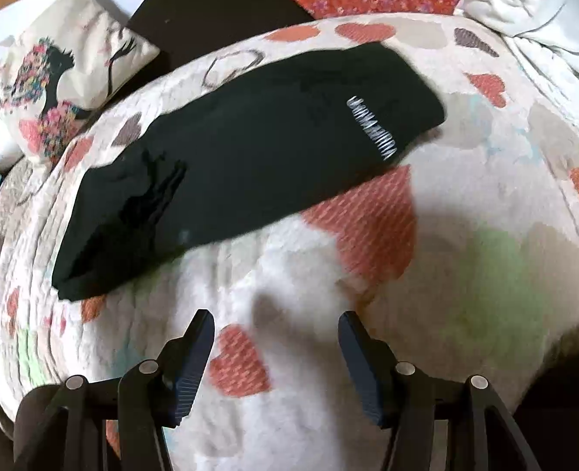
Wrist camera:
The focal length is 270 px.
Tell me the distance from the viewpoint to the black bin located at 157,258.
no black bin visible

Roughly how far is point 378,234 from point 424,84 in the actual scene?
5.0 inches

